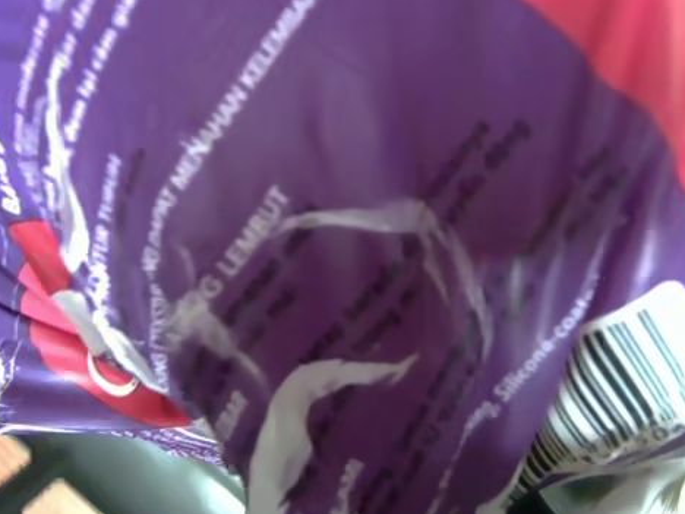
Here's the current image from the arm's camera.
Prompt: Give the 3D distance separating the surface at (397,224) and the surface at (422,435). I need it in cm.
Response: 3.1

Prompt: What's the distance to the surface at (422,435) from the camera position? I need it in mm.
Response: 68

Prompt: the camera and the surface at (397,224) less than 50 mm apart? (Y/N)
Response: N

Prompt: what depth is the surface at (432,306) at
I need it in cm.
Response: 7.1

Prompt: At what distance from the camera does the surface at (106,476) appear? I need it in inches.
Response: 6.3

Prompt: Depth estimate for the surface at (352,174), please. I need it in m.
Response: 0.074

